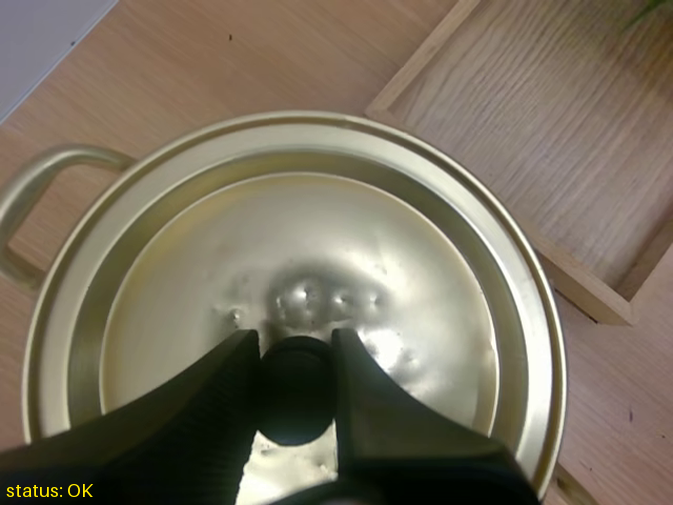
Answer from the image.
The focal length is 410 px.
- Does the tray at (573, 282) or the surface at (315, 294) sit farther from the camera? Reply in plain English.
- Farther: the tray at (573, 282)
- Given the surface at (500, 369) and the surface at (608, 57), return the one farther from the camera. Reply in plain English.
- The surface at (608, 57) is deeper.
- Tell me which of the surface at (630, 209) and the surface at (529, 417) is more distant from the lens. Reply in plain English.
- The surface at (630, 209) is the farther one.
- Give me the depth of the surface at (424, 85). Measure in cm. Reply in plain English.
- About 21.4 centimetres from the camera.
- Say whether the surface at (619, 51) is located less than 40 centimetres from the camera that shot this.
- yep
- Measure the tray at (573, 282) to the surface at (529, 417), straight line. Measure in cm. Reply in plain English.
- Close to 8.6 centimetres.
